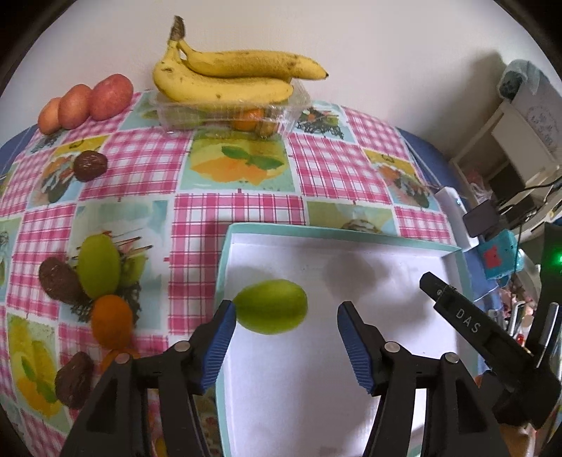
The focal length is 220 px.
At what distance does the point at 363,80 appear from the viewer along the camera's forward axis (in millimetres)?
288

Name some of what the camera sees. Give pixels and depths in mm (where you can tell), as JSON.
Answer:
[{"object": "green fruit", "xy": [270, 306], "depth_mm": 108}, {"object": "clear container", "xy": [228, 116]}]

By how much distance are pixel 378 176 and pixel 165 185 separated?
0.843 ft

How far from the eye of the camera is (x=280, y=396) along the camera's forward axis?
13.4cm

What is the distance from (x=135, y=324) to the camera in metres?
0.13

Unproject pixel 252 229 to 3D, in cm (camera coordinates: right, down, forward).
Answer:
(-2.4, -1.3, 15.9)

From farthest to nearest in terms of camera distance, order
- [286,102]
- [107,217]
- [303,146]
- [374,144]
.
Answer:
[374,144]
[303,146]
[286,102]
[107,217]

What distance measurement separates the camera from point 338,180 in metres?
0.23

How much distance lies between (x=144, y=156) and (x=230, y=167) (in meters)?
0.10

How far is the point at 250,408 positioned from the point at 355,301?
0.413 ft

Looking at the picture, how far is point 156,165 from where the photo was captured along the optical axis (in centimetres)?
18.2

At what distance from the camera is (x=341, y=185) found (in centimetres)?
22.9

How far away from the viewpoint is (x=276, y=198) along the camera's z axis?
0.654ft

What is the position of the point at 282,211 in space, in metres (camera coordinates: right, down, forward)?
(-0.001, -0.033, 0.195)

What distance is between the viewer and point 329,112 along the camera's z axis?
31.1 cm

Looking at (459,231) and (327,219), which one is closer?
(327,219)

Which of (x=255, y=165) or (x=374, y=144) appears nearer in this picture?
(x=255, y=165)

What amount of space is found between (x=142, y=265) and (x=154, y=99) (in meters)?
0.17
